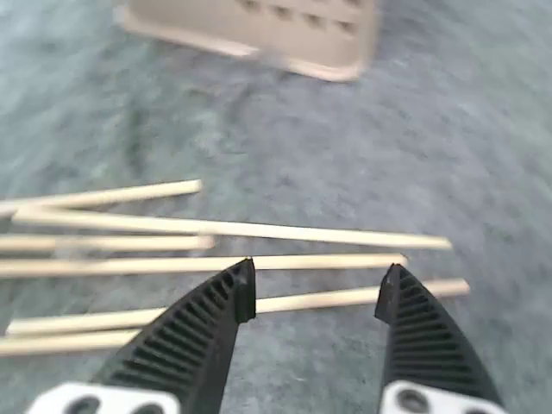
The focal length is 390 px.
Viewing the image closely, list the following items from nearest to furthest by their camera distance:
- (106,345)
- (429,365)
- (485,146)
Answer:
1. (429,365)
2. (106,345)
3. (485,146)

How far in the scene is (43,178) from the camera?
188 millimetres

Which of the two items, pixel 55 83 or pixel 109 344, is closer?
pixel 109 344

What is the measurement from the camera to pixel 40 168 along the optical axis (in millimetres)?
189

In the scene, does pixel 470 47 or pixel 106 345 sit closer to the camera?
pixel 106 345

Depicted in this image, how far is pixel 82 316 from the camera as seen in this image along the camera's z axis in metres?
0.164

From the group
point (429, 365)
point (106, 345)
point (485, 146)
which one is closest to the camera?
point (429, 365)

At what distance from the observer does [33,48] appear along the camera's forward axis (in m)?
0.217

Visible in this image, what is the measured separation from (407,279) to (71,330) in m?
0.136

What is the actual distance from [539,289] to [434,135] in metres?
0.085

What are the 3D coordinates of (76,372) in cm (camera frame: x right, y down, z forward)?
(-8.3, 6.6, 15.6)

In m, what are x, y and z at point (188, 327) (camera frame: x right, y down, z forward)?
(-0.024, 0.030, 0.096)

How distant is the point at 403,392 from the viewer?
7.7cm

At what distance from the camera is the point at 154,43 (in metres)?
0.217

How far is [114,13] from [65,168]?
3.93 inches

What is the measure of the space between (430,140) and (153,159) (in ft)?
0.455

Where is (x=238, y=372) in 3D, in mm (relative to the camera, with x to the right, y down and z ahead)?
(-18, 66, 157)

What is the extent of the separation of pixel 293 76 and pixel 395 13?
76mm

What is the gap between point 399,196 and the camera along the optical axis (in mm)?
186

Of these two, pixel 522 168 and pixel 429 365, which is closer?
pixel 429 365

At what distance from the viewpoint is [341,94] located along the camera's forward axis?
206mm

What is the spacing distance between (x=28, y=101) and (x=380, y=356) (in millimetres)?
213

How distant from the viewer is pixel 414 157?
7.60 inches
